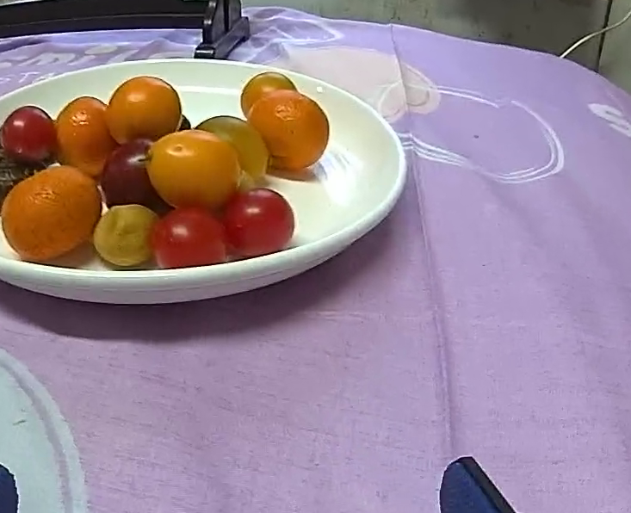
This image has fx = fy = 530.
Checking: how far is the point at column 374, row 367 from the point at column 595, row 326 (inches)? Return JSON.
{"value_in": 4.3}
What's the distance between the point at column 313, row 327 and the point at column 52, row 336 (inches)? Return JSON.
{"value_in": 4.0}
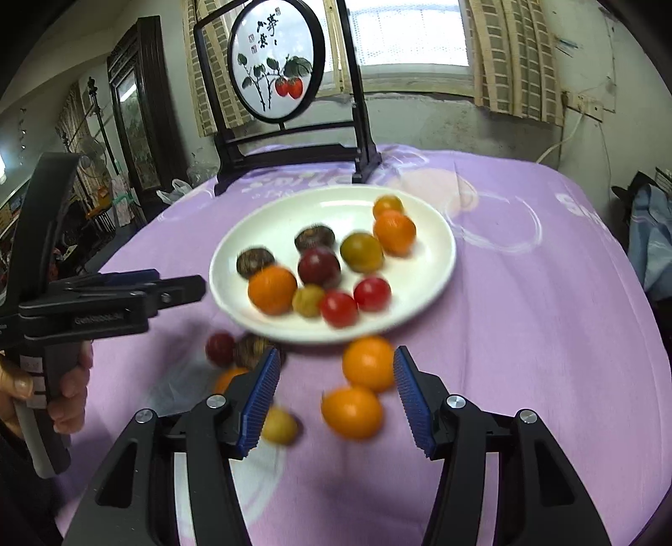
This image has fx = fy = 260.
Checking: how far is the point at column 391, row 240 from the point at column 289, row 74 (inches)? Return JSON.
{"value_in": 14.8}
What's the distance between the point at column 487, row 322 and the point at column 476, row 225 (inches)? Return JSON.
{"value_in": 5.7}
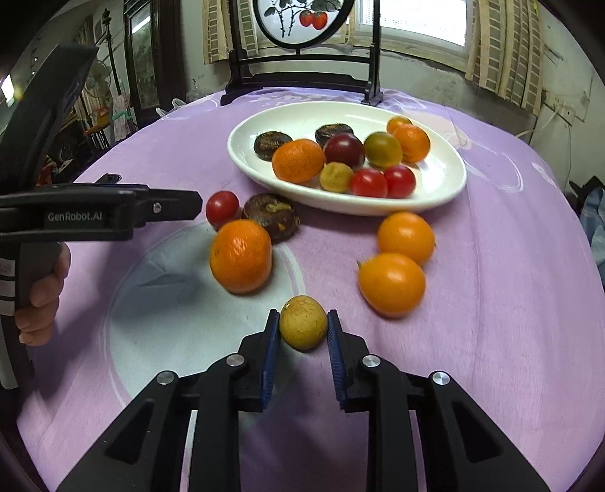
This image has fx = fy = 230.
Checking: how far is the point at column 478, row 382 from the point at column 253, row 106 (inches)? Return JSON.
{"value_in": 20.1}
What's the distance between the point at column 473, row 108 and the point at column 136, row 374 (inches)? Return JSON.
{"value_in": 48.7}
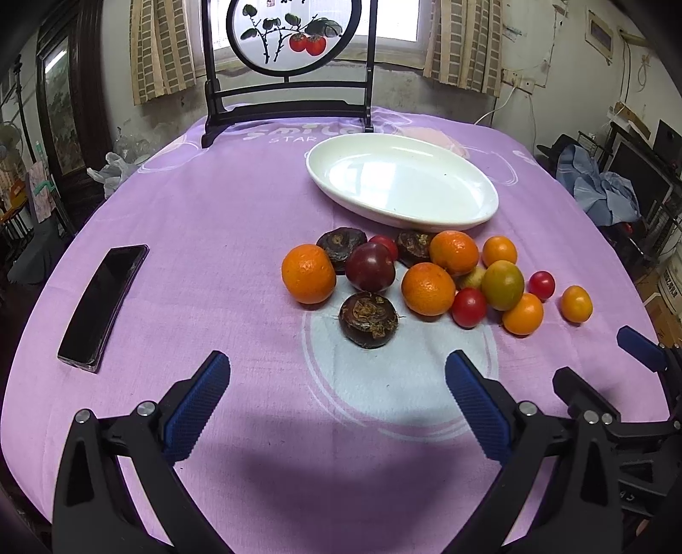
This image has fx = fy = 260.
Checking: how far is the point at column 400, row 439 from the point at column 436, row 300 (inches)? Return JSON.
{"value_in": 4.0}
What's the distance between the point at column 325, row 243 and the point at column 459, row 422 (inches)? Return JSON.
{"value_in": 7.1}
